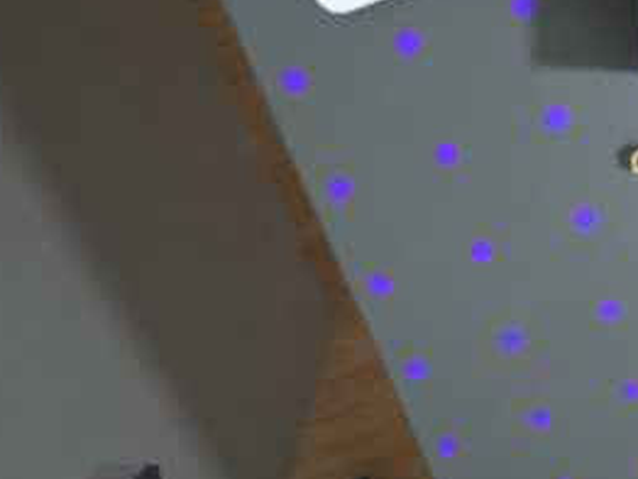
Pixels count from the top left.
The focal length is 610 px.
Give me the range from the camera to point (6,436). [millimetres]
about 554mm
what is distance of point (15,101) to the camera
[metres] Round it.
about 0.67m
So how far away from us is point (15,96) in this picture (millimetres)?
about 671mm
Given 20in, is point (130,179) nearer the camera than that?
no
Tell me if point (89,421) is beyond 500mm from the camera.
yes
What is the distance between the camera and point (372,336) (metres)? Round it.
about 0.25m
